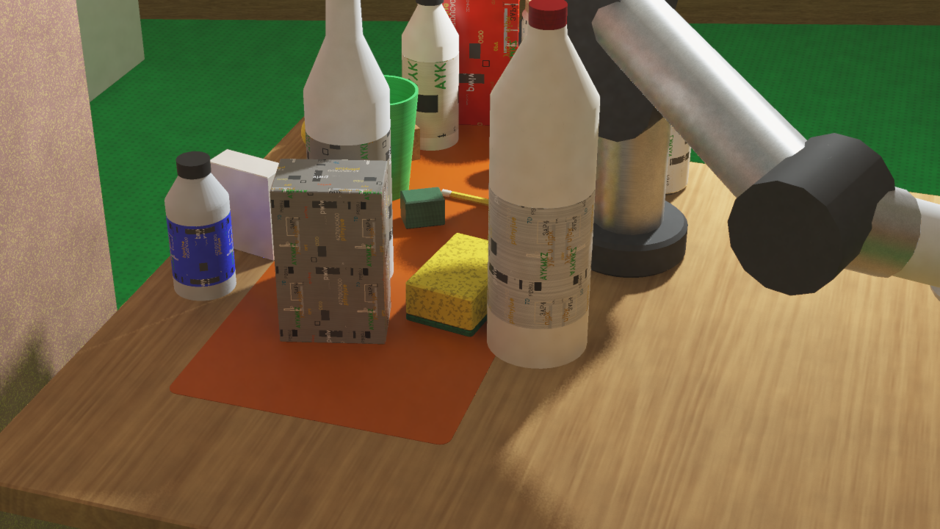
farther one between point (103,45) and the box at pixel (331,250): point (103,45)
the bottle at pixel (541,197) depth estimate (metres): 1.20
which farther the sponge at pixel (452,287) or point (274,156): point (274,156)
